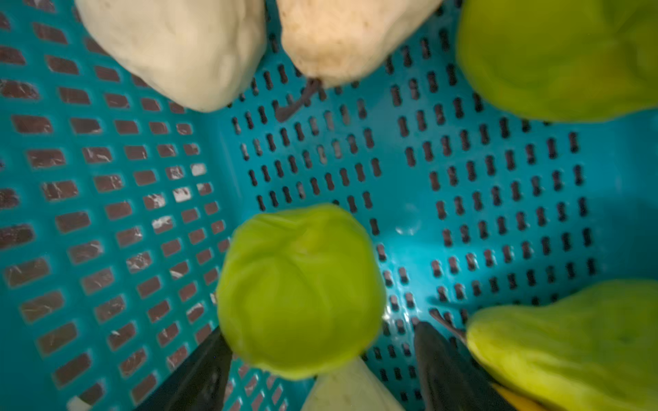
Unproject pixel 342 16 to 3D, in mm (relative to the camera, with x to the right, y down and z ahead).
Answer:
(6, -54, 72)

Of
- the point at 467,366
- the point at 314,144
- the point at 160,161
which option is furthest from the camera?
the point at 314,144

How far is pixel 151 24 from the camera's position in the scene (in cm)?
7.4

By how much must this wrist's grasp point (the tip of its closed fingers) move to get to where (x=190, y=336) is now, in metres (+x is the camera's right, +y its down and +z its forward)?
(-0.061, 0.006, 0.009)

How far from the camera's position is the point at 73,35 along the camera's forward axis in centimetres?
8.7

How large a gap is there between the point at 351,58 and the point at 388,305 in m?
0.124

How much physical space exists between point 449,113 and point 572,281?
0.102 metres

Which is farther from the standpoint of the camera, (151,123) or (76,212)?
(151,123)

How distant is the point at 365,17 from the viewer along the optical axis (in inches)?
2.80

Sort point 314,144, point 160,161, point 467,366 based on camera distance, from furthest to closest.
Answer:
point 314,144 > point 160,161 > point 467,366

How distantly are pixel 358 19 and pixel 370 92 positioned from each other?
0.051 meters

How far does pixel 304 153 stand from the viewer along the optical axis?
0.135 meters

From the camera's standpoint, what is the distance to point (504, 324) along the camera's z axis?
10.7cm

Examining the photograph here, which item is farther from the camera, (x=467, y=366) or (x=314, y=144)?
(x=314, y=144)

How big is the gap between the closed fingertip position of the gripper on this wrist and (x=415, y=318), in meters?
0.071

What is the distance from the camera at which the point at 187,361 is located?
0.072 meters

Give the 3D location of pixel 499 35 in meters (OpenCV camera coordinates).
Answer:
(0.056, -0.049, 0.073)

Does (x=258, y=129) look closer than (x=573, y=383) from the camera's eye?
No

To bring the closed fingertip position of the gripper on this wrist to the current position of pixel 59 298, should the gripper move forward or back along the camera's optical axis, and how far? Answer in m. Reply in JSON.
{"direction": "back", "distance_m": 0.024}

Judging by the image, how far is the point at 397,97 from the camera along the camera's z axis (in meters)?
0.121

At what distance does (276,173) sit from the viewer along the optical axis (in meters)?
0.138

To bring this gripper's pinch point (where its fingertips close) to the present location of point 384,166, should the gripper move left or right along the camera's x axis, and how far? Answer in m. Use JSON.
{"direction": "right", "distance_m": 0.033}

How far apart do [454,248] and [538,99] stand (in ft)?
0.241

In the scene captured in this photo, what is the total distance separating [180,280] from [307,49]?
0.344 ft

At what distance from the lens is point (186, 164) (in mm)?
122

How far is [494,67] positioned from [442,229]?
73 mm

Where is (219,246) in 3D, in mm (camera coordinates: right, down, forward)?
(-58, 23, 130)
